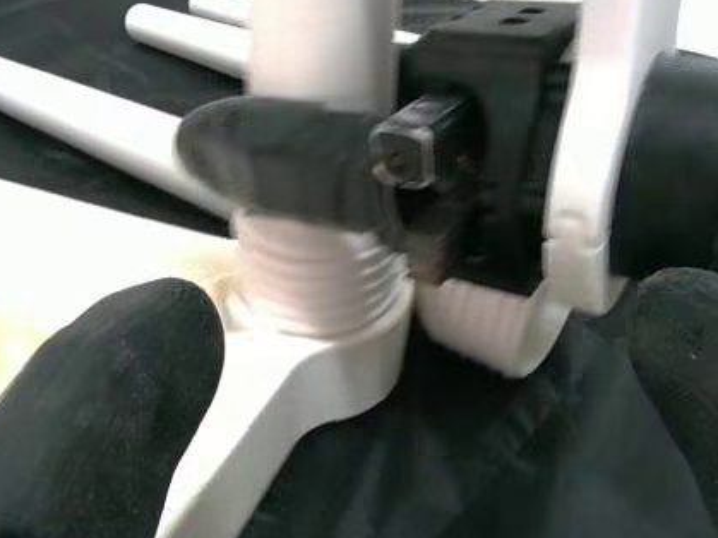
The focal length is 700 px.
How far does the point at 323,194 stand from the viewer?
14.9 centimetres

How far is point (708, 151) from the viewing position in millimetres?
110

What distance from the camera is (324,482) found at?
204 millimetres

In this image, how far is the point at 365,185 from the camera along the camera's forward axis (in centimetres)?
13.8

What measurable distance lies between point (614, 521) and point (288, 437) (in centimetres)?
9.4

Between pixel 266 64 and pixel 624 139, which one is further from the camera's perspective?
pixel 266 64

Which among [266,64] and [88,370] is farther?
[266,64]

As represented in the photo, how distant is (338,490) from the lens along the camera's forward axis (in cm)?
20.2

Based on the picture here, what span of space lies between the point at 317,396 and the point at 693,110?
13.0cm

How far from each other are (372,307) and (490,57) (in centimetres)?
9.1

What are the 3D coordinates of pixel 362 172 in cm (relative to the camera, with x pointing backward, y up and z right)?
(-13.7, 1.9, 0.1)

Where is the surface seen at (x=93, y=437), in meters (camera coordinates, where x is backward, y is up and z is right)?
(-0.066, -0.016, -0.025)

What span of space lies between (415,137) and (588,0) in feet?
0.118

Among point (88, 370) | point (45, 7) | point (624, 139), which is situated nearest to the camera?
point (88, 370)

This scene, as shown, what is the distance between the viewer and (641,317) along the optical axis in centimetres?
9.4

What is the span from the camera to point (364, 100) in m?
0.157

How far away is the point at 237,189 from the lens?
0.169 meters

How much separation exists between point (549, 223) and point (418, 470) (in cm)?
11.1

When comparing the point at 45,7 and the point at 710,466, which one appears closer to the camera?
the point at 710,466

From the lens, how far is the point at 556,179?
4.77 inches

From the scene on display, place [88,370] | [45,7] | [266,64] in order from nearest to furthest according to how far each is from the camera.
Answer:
[88,370] < [266,64] < [45,7]

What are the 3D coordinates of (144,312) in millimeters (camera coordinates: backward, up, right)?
(-84, -5, -25)

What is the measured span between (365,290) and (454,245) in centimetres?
6.1
